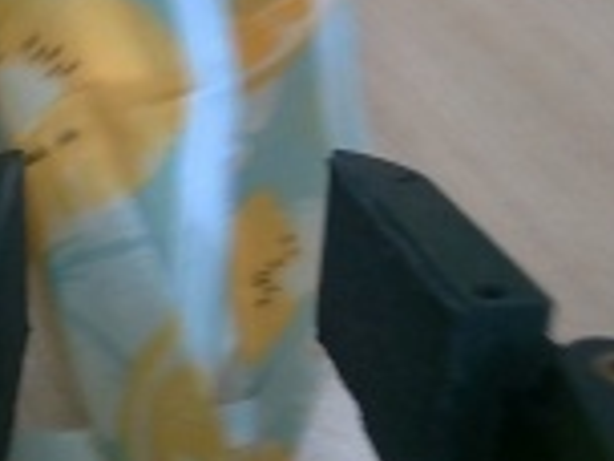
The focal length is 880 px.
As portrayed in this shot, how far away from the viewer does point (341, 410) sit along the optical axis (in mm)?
159

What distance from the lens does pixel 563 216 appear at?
0.586 feet

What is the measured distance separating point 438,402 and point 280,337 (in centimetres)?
7.8

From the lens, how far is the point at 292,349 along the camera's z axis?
0.509ft

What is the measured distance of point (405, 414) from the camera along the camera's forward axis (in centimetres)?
8.5

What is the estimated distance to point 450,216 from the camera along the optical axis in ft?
0.291

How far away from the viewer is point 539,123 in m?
0.184

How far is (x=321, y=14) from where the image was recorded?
179 mm

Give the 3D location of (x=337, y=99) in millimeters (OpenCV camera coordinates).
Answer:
(5, -26, 176)

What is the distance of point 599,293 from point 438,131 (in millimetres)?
41

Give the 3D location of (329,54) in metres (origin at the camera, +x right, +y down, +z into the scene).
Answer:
(0.004, -0.035, 0.177)

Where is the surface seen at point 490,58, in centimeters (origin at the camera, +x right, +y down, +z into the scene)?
(3.6, -3.5, 18.7)

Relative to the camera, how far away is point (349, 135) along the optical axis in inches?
6.92

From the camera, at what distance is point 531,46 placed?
19.0 cm
